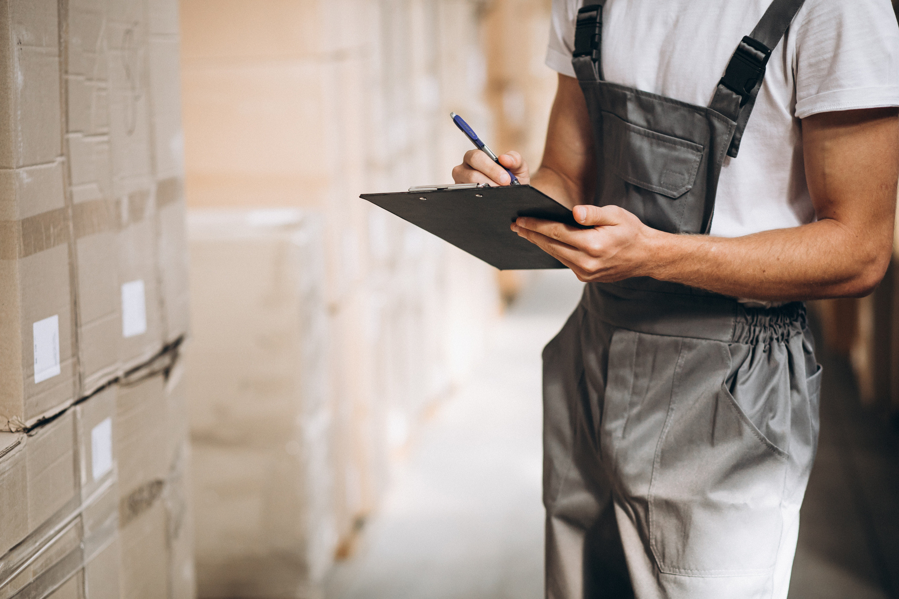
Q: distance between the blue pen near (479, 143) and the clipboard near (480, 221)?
about 0.4 ft
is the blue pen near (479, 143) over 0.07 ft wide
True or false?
false
